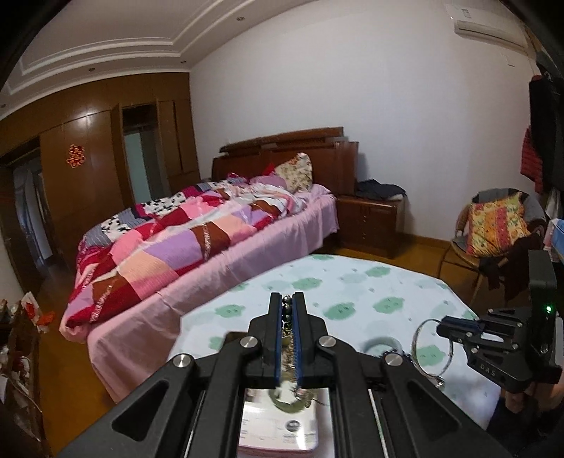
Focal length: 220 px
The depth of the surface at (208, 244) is 1036 mm.
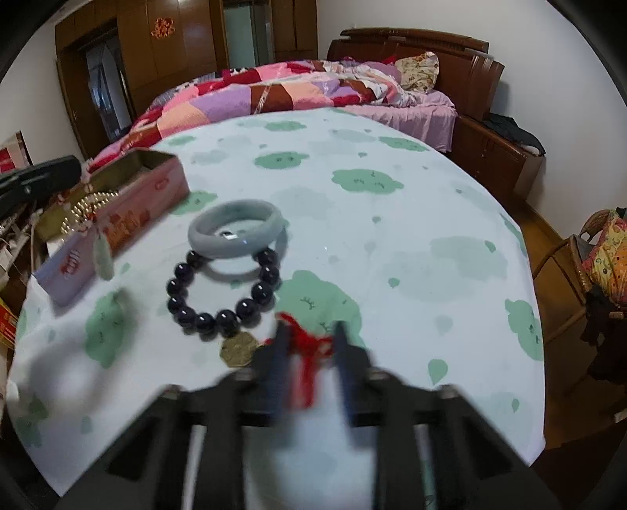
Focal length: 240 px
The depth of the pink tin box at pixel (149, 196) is 199 mm.
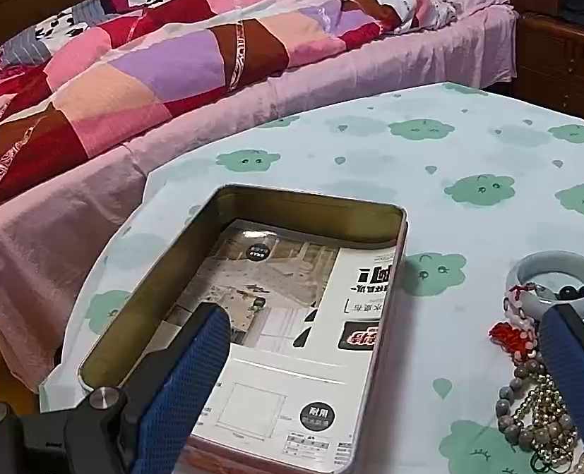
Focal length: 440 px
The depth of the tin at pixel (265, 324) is 294 mm.
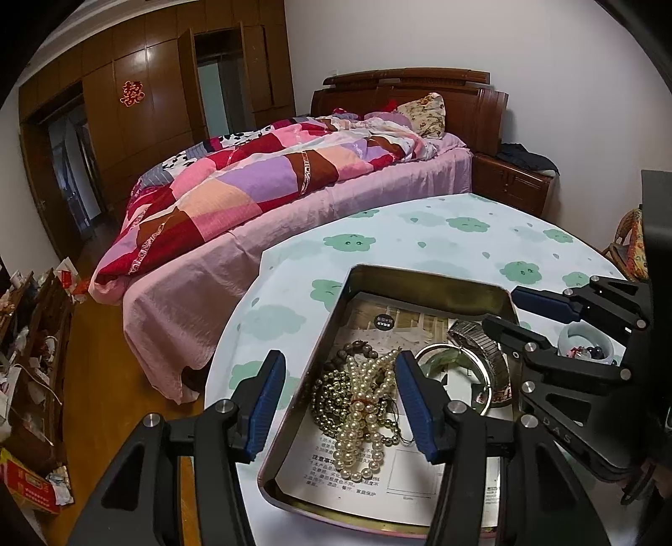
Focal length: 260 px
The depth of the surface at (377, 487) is 127 mm.
